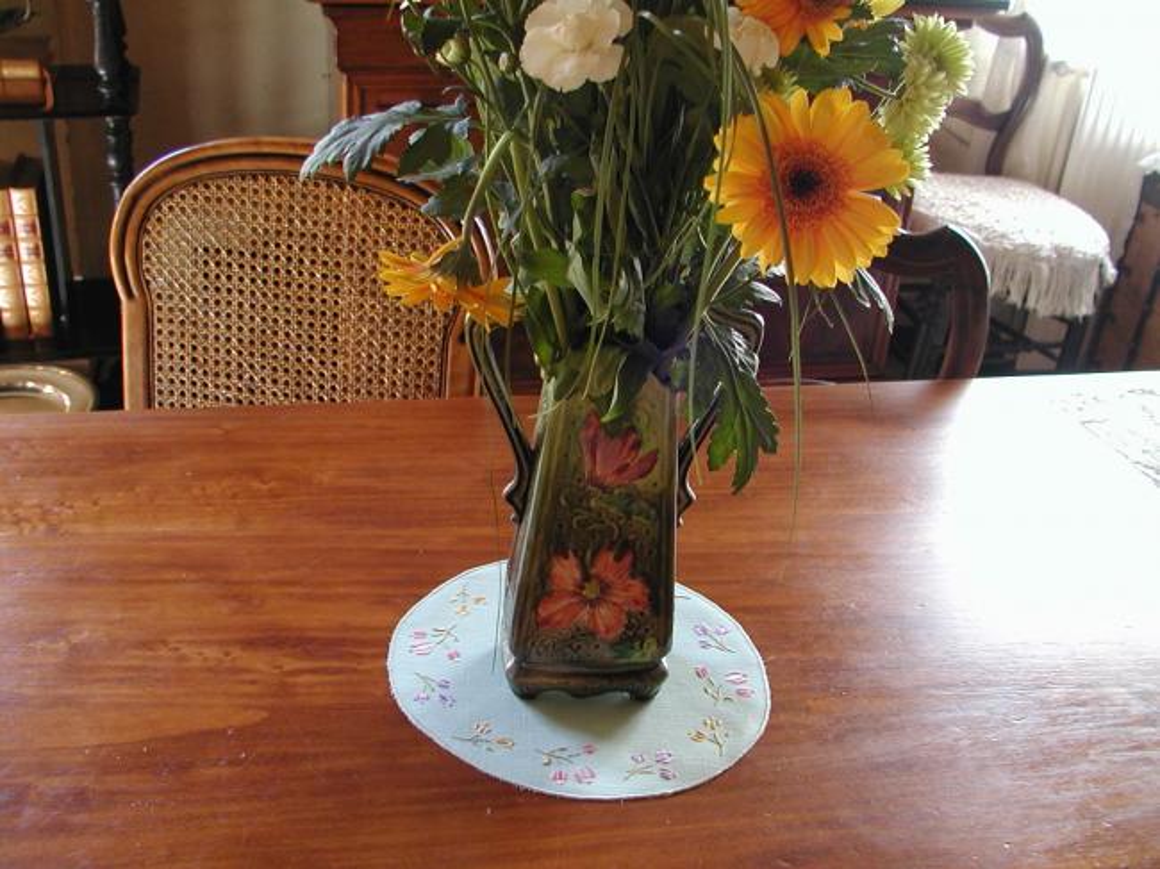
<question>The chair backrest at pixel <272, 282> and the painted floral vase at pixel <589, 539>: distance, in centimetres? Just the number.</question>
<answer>67.0</answer>
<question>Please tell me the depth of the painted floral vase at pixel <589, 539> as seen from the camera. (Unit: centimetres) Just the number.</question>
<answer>135.1</answer>
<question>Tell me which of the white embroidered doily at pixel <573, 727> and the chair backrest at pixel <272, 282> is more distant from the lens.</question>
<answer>chair backrest</answer>
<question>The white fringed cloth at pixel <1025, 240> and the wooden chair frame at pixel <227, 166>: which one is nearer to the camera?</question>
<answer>wooden chair frame</answer>
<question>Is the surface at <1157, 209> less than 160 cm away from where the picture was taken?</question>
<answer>no</answer>
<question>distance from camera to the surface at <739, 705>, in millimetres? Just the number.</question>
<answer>1425</answer>
